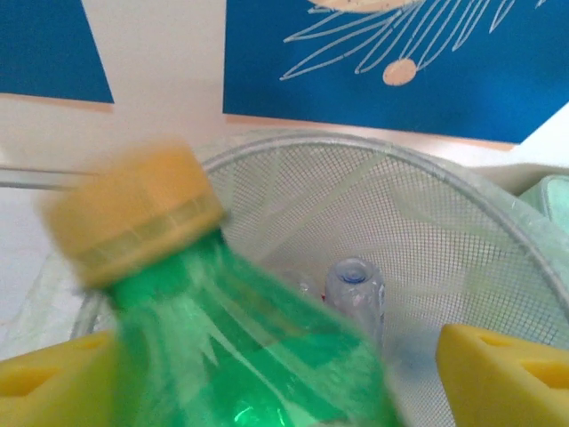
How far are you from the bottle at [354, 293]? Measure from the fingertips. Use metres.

0.234 m.

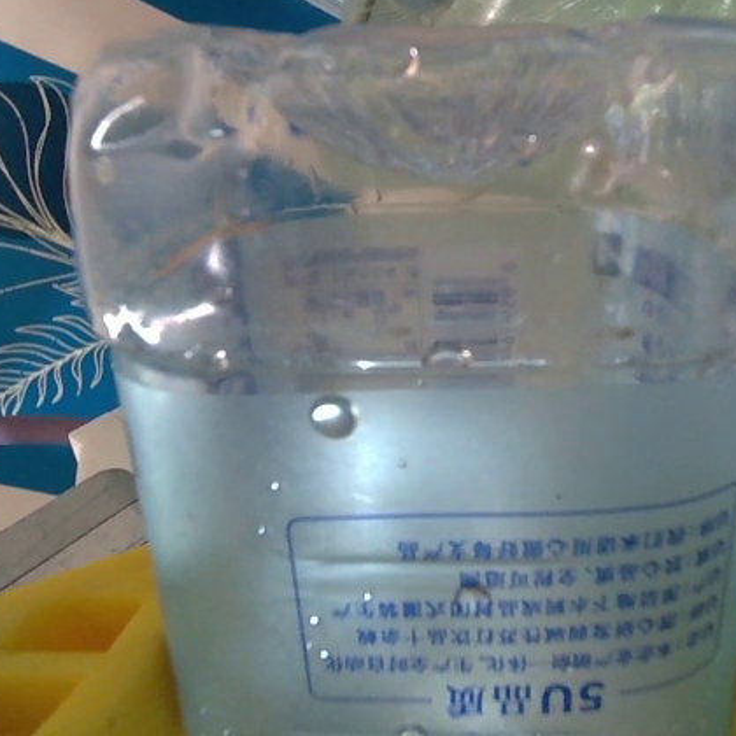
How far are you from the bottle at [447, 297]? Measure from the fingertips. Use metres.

0.051 m.

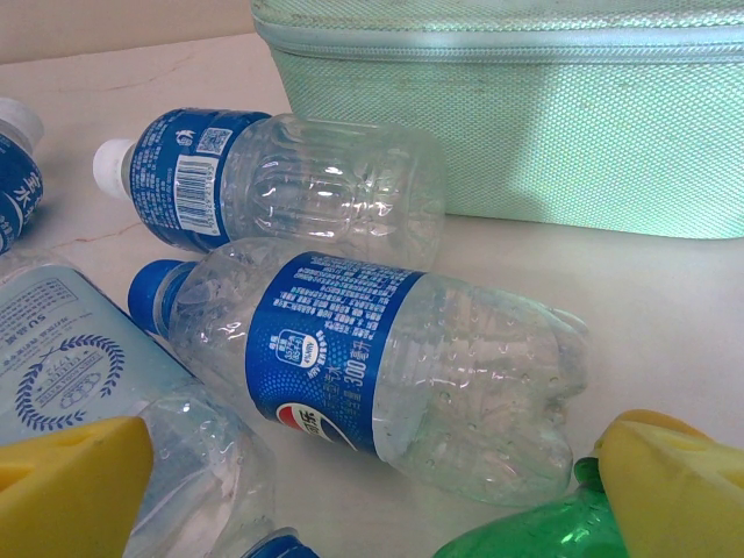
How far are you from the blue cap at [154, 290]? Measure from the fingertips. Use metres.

0.105 m.

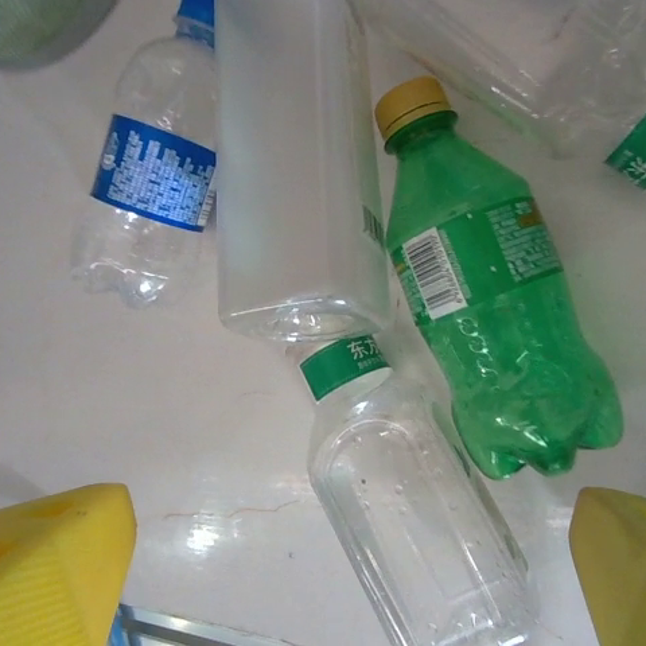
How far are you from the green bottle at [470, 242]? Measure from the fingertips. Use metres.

0.119 m.

